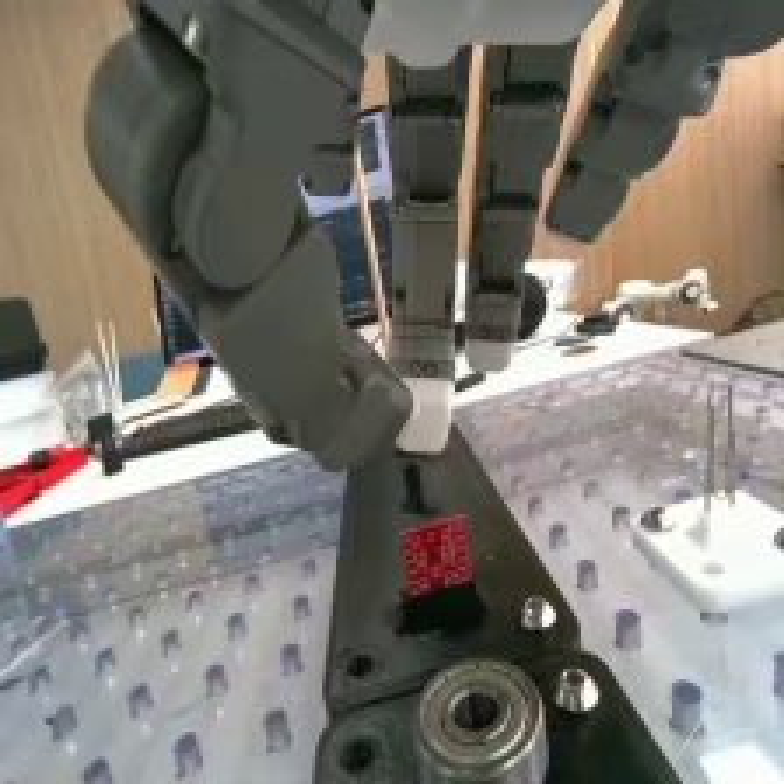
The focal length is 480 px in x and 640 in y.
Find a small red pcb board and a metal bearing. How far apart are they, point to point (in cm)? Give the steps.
Small red pcb board: at (435, 558), depth: about 14.2 cm
Metal bearing: at (481, 719), depth: about 8.9 cm
Gap across the image: about 1.0 cm
Depth gap = 14.2 - 8.9 = 5.3 cm
Distance = sqrt(gap across the image^2 + depth gap^2) = sqrt(1.0^2 + 5.3^2) = 5.4 cm
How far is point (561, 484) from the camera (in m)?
0.217
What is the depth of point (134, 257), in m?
2.570
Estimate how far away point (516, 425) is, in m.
0.303
